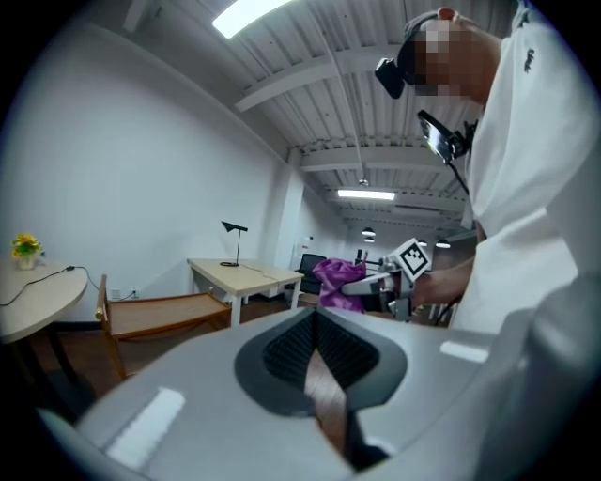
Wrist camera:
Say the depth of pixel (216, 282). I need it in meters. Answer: 0.94
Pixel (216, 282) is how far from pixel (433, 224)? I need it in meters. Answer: 5.98
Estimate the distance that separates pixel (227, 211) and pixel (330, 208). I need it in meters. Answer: 3.83
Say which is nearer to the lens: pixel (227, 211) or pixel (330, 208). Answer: pixel (227, 211)
